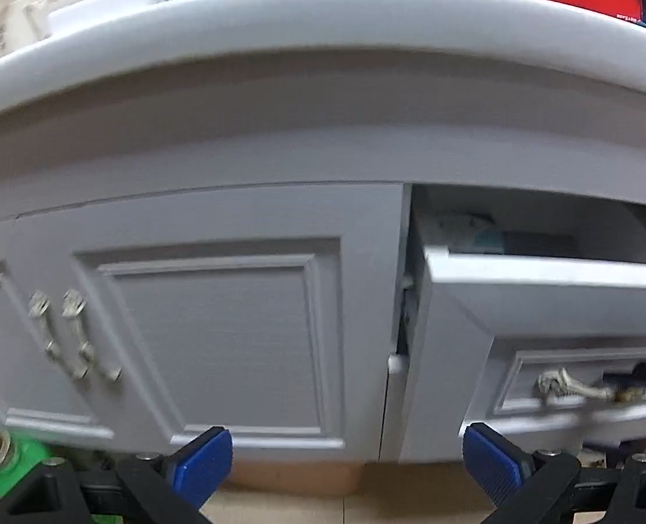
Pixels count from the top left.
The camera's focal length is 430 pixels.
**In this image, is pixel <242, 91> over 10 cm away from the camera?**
yes

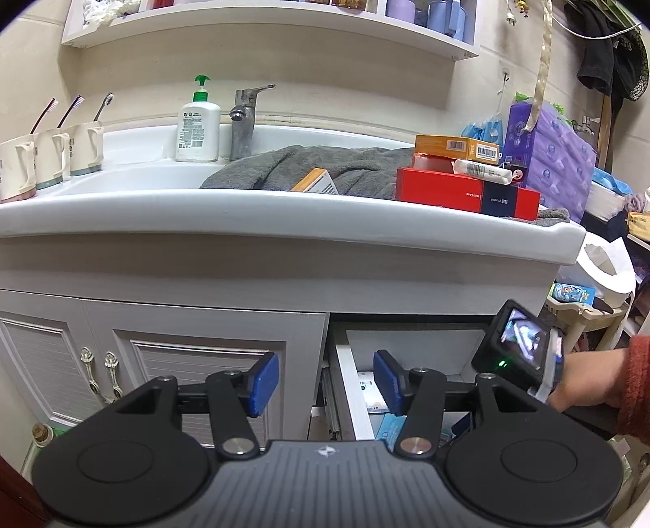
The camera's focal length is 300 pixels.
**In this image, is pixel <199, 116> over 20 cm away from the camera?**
yes

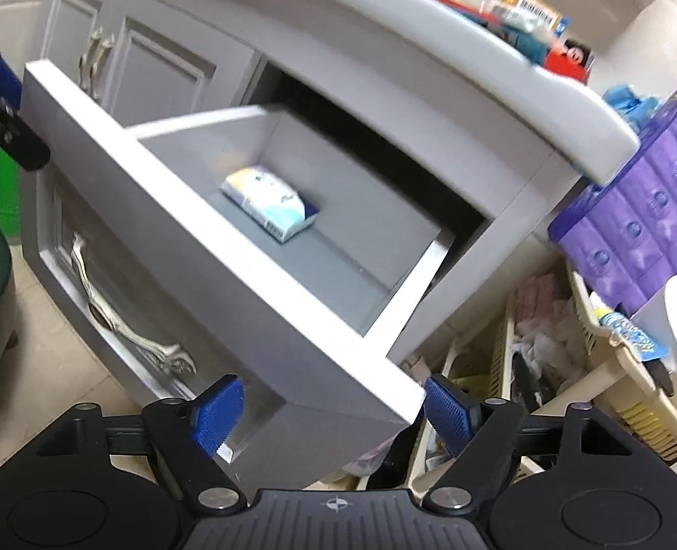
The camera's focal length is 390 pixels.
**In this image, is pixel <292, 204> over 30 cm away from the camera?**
yes

